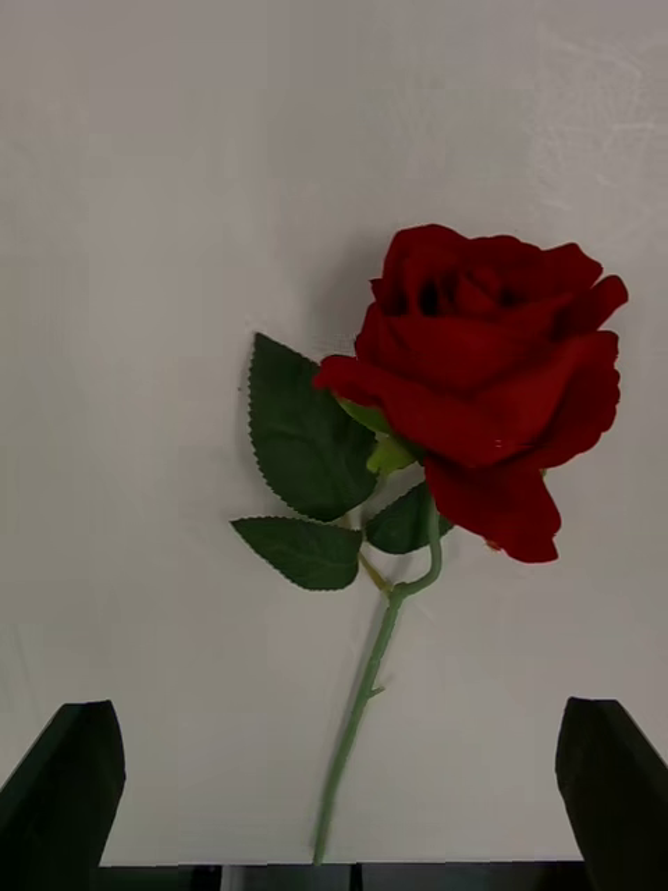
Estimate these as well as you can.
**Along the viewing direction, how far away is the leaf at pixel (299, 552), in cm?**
21.3 centimetres.

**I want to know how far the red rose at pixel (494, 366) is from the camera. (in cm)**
15.0 centimetres.

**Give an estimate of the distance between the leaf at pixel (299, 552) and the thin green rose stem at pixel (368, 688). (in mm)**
94 millimetres.

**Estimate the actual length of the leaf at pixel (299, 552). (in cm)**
4.4 centimetres.

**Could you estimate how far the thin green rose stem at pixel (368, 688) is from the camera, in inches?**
10.3 inches.

